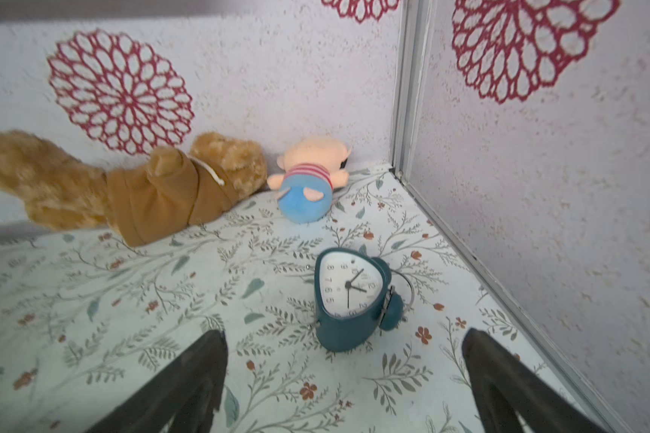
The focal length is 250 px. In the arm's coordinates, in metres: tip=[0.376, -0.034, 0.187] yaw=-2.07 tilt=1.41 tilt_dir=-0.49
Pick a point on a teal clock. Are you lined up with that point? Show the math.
Teal clock: at (350, 295)
Going straight down, the gripper lands: below the picture
Offset right in the picture ~ -0.006 m
Offset up in the picture ~ 0.111 m
Picture right, in the arm's axes = (cos(yaw), sin(yaw)) = (cos(-2.07), sin(-2.07)) = (-0.479, -0.878)
Picture up, in the arm's axes = (-sin(yaw), cos(yaw)) = (0.878, -0.479)
Move = offset right * picture right + offset up * picture up = -0.006 * (-0.479, -0.878) + 0.111 * (0.878, -0.479) = (0.100, -0.048) m
New position = tip + move = (0.376, -0.034) + (0.100, -0.048) = (0.476, -0.082) m
Distance to move = sqrt(0.100**2 + (-0.048)**2) = 0.111 m
Lined up (within 0.02 m)? 0.111 >= 0.02, so no
